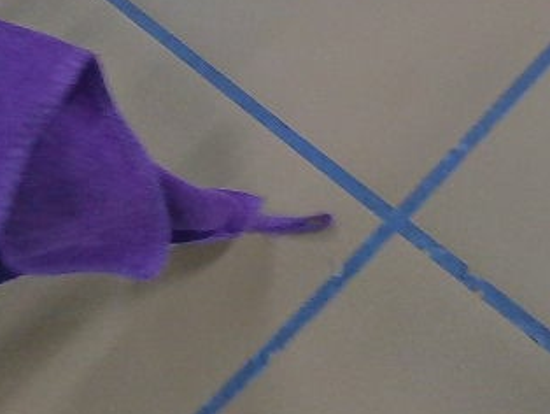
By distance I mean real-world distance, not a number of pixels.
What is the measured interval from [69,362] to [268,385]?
0.113 meters

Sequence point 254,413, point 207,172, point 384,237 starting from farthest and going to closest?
1. point 207,172
2. point 384,237
3. point 254,413

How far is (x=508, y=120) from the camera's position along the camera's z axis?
19.08 inches

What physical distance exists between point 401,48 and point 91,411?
287 mm

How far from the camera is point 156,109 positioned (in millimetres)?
523

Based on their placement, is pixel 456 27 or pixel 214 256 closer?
pixel 214 256

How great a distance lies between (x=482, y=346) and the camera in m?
0.430

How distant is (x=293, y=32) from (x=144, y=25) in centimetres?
10.5

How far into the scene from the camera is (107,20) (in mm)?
562

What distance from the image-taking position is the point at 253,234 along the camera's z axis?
0.475 meters

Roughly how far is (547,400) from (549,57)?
211 mm

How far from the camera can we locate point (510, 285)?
0.442 metres

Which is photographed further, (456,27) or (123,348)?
(456,27)

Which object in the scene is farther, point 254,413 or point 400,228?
point 400,228

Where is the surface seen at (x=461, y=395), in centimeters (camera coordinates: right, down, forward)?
(9.5, 9.5, 42.1)

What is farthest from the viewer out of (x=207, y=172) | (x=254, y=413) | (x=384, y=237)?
(x=207, y=172)

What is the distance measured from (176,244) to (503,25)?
250mm

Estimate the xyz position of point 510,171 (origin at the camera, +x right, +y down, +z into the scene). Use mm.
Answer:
(137, -21, 470)

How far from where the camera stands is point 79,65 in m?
0.246

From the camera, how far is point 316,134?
0.499m

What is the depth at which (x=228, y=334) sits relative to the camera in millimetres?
452

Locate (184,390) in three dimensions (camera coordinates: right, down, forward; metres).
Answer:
(-0.048, 0.097, 0.442)

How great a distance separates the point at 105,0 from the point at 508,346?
0.356 m
